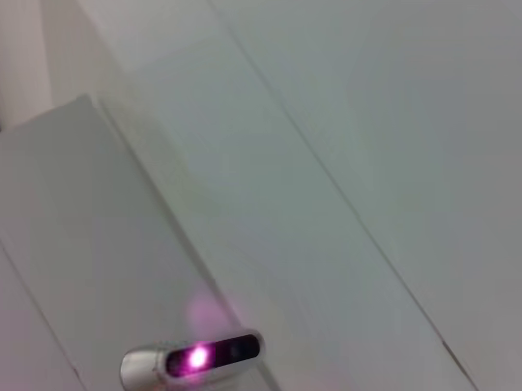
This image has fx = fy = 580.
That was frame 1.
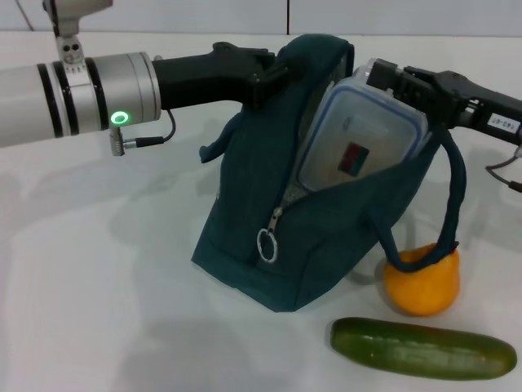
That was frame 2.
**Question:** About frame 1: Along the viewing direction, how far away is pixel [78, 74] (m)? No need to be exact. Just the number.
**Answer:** 1.4

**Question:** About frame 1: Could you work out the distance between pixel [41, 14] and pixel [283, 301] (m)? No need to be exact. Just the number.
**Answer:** 0.9

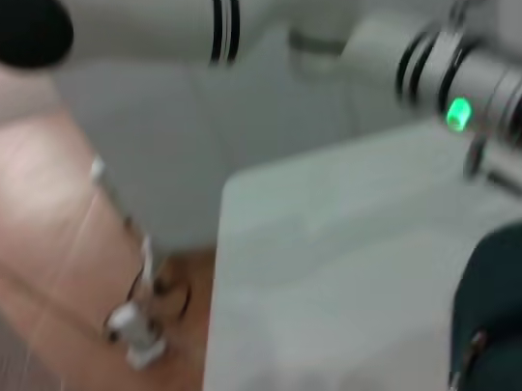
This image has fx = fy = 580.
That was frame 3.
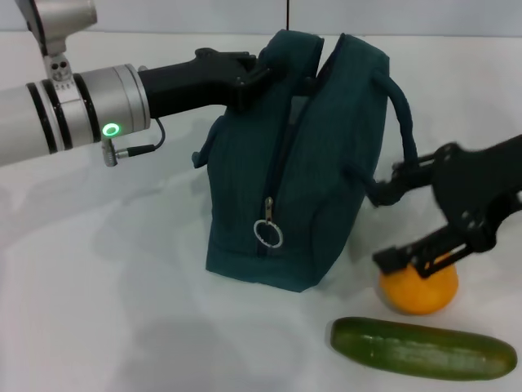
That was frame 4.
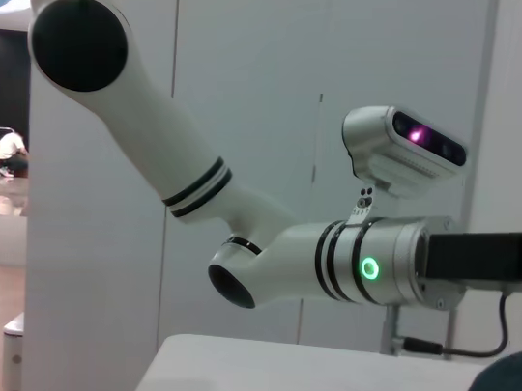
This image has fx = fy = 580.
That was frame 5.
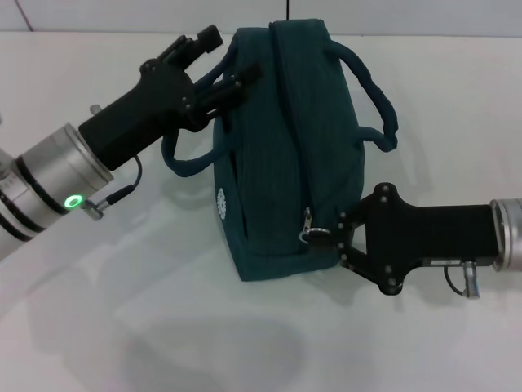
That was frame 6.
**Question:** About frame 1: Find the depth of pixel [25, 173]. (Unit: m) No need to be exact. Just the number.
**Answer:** 1.4

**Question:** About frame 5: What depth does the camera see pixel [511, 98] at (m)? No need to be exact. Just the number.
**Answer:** 1.1

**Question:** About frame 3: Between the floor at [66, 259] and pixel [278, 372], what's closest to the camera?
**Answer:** pixel [278, 372]

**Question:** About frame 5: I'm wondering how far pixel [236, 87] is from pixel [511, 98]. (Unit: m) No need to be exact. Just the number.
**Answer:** 0.6

